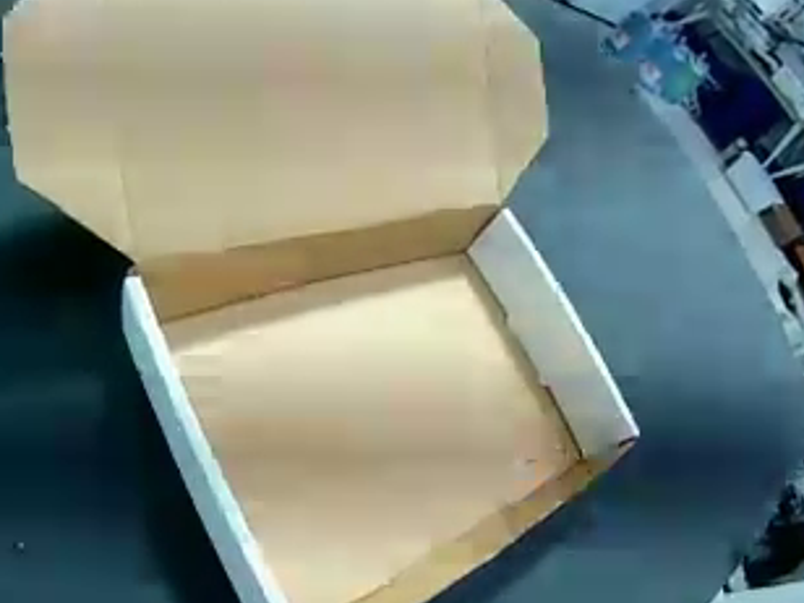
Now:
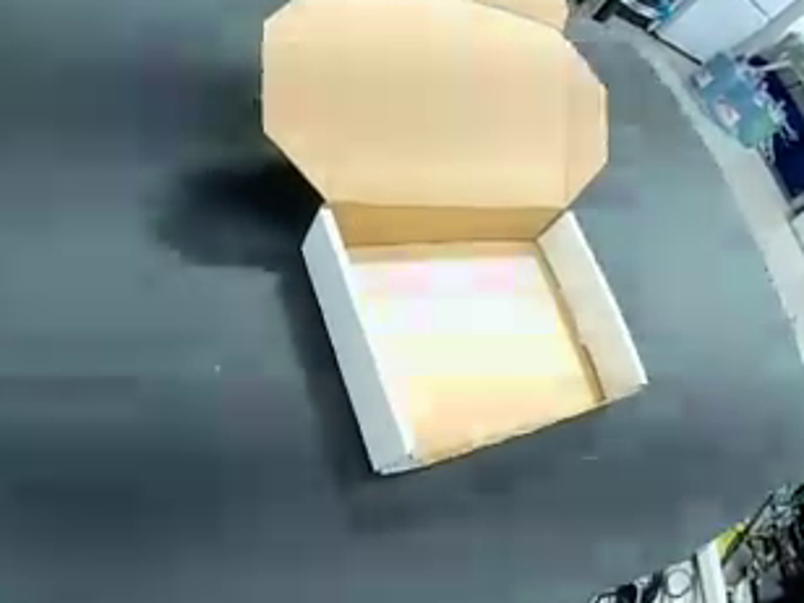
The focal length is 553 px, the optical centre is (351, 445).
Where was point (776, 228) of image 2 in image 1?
[717, 183]
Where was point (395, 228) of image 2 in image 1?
[253, 275]
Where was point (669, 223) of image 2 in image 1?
[625, 199]
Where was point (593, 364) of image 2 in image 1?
[562, 411]
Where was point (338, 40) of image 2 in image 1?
[122, 19]
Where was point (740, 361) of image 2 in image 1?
[727, 354]
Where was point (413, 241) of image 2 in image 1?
[289, 288]
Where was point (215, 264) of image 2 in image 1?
[9, 382]
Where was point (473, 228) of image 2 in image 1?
[374, 253]
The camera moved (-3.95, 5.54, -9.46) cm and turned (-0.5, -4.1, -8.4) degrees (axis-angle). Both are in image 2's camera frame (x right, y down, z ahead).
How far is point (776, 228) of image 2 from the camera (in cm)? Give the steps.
Same point in image 1: (717, 183)
Lens distortion: too large to triangulate
Estimated depth ≈ 249.0 cm
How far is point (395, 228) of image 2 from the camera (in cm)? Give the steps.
Same point in image 1: (253, 275)
Lens distortion: too large to triangulate
Estimated depth ≈ 31.5 cm
